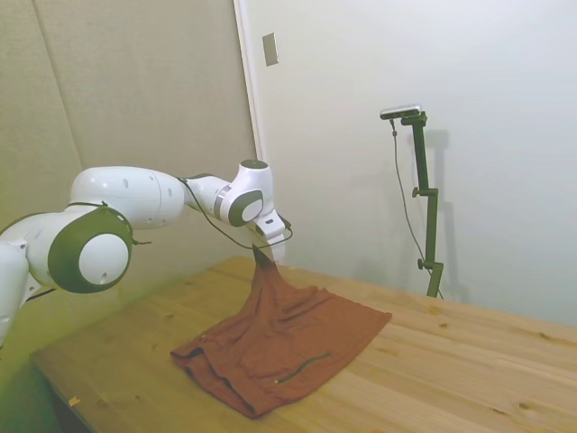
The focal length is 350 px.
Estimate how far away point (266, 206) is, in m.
0.904
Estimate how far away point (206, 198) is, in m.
0.830
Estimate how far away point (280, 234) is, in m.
0.921
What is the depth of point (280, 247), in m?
0.925
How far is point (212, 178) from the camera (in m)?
0.864
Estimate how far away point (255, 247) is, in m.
1.022
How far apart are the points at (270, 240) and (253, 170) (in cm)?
18.7
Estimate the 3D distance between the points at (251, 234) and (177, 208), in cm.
38.3
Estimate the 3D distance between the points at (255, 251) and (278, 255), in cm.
12.2
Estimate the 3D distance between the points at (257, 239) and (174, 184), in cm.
38.5
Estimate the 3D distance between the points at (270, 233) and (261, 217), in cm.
5.0
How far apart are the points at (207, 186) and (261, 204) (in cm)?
13.5
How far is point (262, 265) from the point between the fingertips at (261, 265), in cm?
1.1
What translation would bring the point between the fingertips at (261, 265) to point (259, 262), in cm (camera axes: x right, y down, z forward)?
-0.3, -1.4, -2.7
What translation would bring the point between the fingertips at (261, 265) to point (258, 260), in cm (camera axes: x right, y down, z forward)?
-0.6, -2.0, -2.6
